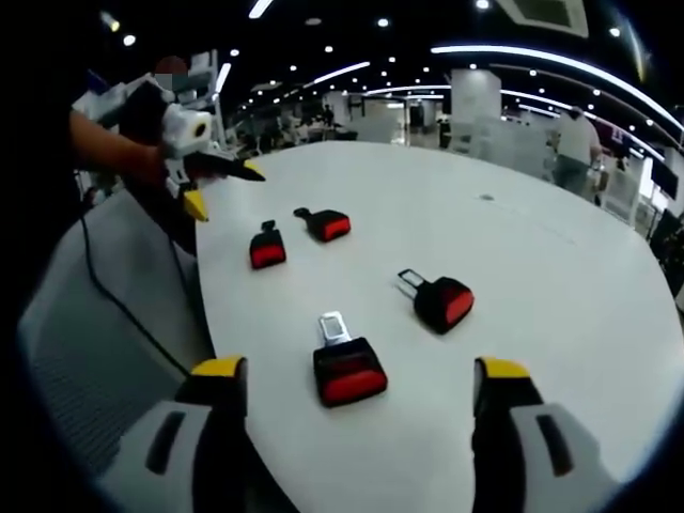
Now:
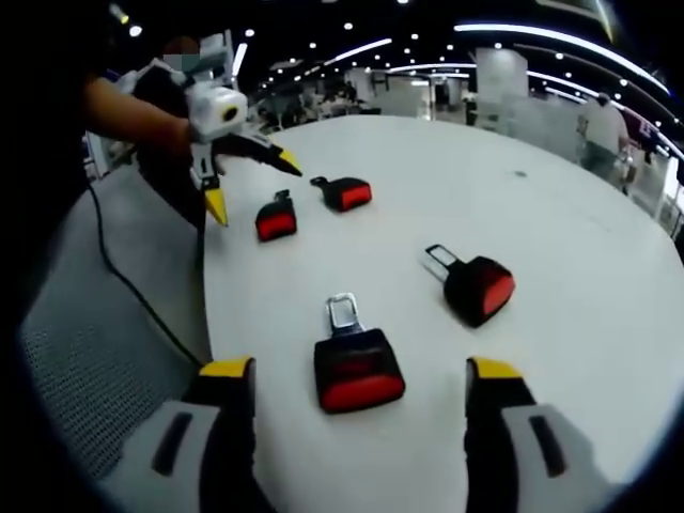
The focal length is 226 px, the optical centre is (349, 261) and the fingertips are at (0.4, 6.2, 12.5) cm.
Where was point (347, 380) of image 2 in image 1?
[341, 377]
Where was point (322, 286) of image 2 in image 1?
[312, 307]
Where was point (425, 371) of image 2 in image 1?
[403, 370]
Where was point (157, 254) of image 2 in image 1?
[152, 282]
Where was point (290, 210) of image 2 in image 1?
[278, 241]
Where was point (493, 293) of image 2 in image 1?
[455, 306]
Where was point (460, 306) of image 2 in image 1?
[427, 317]
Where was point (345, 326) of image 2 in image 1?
[336, 337]
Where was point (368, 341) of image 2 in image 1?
[354, 347]
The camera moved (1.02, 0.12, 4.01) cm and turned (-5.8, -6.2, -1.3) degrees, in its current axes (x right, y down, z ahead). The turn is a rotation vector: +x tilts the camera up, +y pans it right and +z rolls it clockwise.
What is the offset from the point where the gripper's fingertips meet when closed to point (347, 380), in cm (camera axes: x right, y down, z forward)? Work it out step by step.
Same point in image 1: (341, 377)
Lens distortion: small
Without the rotation = (341, 377) rotated by (5.8, 6.2, 1.3) degrees = (363, 350)
Shift in y = 350 − 380 = -30 px
Pixels from centre = 350 − 261 = 89 px
Depth = (focal length × move down − pixels from centre × move ahead) / shift = (226 × 0.12 − 89 × 4.01) / (-30) = (27.12 − 356.89) / (-30) = -329.77 / (-30) = 11.0 cm
Right of the camera ≈ -0.1 cm
Down from the camera ≈ 6.4 cm
Offset = (right, down, depth) − fingertips = (-0.1, 6.4, 11.0) − (0.4, 6.2, 12.5) = (-0.5, 0.2, -1.5) cm
Would the fingertips close on that exact spot? yes
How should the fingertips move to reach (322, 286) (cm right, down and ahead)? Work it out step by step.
Same point in image 1: (312, 307)
Lens distortion: small
Without the rotation = (312, 307) rotated by (5.8, 6.2, 1.3) degrees = (336, 283)
Shift in x = 336 − 322 = 14 px
Pixels from centre = 336 − 349 = -13 px
Depth = (focal length × move right − pixels from centre × move ahead) / shift = (226 × 1.02 − (-13) × 4.01) / 14 = (230.52 − (-52.13)) / 14 = 282.65 / 14 = 20.2 cm
Right of the camera = (x − centre x) × depth / focal length = (322 − 349) × 20.2 / 226 = -2.4 cm
Down from the camera = (y − centre y) × depth / focal length = (286 − 261) × 20.2 / 226 = 2.2 cm
Offset = (right, down, depth) − fingertips = (-2.4, 2.2, 20.2) − (0.4, 6.2, 12.5) = (-2.8, -4.0, 7.7) cm
Would the fingertips close on that exact spot? no
